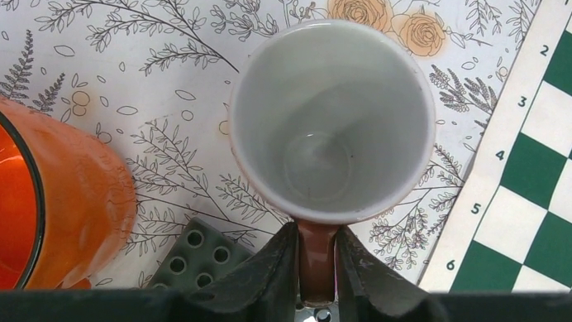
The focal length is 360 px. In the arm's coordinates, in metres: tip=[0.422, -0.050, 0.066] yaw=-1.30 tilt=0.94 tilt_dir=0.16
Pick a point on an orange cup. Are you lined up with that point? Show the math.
Orange cup: at (50, 190)
Where the gripper would land if it went straight down: (313, 231)
Error right in the image ≈ -0.087 m
Error up in the image ≈ 0.015 m
Image right, in the arm's axes = (cos(yaw), sin(yaw)) = (cos(-1.30), sin(-1.30)) = (0.267, -0.964)
Image up, in the arm's axes = (-sin(yaw), cos(yaw)) = (0.964, 0.267)
Move = error right × image right + error up × image up = -0.087 × (0.267, -0.964) + 0.015 × (0.964, 0.267) = (-0.009, 0.088) m
Target = tip + move = (0.422, -0.050) + (-0.009, 0.088) = (0.413, 0.038) m
Length of the move = √((-0.009)² + 0.088²) = 0.088 m
Lined up (within 0.02 m)? 0.088 ≥ 0.02, so no
